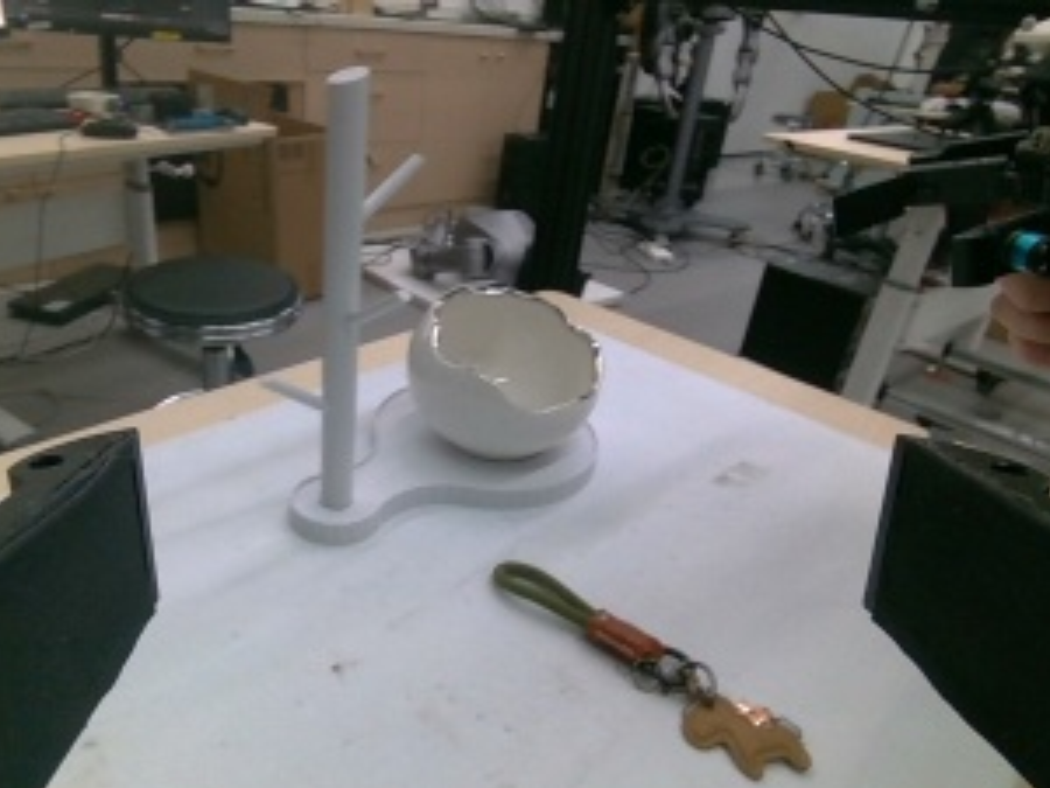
If the robot picked up the small tan figure charm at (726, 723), which horizontal direction would it need to carry it to reach the white stand at (421, 471)?
Left.
To end up at the white bowl at (502, 358), should the small tan figure charm be nudged left or right?
Left.
Estimate the width of the white bowl at (502, 358): is it below 270 millimeters? Return a boolean.
True
which direction in depth does the white bowl at (502, 358) travel to get to the small tan figure charm: farther from the camera or closer to it?
Closer.
To land on the small tan figure charm, should the white bowl at (502, 358) move up or down on screen?
Down.
Using the white stand at (421, 471) as the origin, is the small tan figure charm up or down along the image's vertical axis?
Down.
